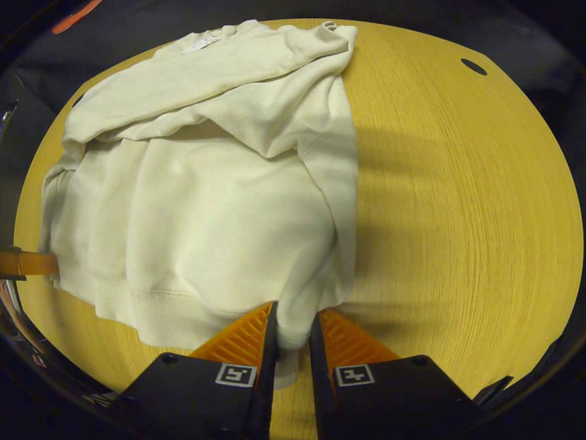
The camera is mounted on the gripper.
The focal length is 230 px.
From where the picture was taken, the sleeves at pixel column 209, row 75 is about 0.190m away.
The camera is separated from the point at column 436, row 71 by 0.201m.
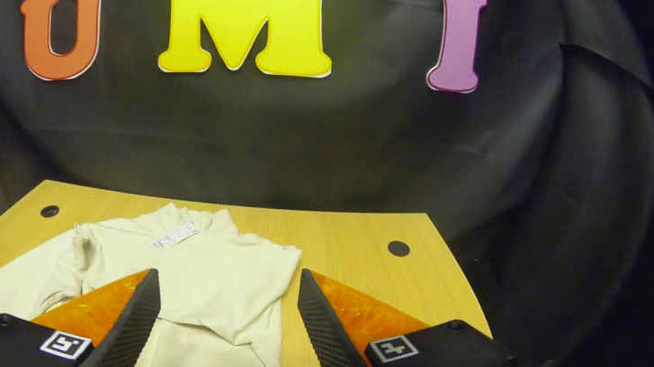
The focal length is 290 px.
From where the picture was taken, the black booth wall at pixel column 240, row 133 is about 0.616m away.
The camera is separated from the point at column 2, row 123 by 0.443m.
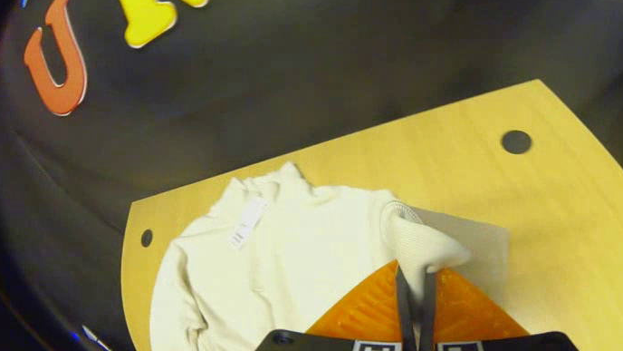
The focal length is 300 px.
From where the picture was taken, the cream long-sleeved knit garment at pixel column 280, row 261 is about 0.442m away.
The camera is separated from the point at column 331, row 247 by 0.413m.
